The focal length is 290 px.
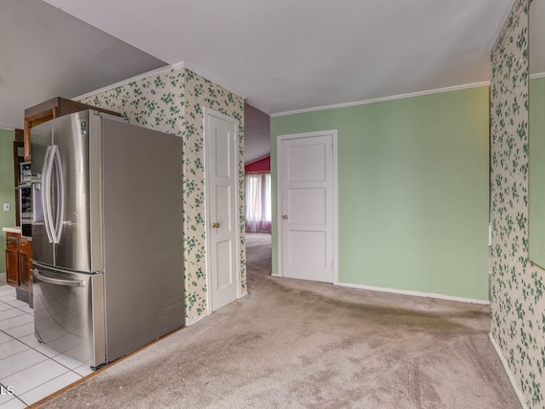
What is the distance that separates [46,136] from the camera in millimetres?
2166

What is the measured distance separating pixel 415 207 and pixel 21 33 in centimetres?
414

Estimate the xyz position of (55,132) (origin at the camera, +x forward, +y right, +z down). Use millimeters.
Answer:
(2089, -1610, -531)

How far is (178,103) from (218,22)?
85 cm

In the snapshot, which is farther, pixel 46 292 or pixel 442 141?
pixel 442 141

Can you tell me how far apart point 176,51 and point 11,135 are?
158 inches

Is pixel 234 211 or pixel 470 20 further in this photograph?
pixel 234 211

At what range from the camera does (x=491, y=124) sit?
7.84 ft

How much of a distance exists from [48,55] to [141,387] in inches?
112

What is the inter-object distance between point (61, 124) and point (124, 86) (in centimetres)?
111

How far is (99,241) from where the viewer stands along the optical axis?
1974 millimetres

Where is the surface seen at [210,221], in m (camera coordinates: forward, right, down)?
(2.92, -0.64, 0.18)

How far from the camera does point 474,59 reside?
261cm

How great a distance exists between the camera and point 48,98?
3.46 meters

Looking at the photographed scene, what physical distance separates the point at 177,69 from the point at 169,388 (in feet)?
8.36

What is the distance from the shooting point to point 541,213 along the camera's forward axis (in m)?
1.44

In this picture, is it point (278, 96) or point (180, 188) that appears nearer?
point (180, 188)

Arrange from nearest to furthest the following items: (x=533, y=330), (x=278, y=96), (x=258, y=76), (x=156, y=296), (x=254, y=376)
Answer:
(x=533, y=330), (x=254, y=376), (x=156, y=296), (x=258, y=76), (x=278, y=96)

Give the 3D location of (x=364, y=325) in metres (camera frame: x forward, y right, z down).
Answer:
(2.69, 0.86, 1.14)

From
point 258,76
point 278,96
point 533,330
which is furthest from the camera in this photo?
point 278,96

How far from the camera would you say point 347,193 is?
384cm

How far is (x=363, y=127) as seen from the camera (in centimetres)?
373

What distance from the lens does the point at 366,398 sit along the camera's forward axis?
5.62 ft
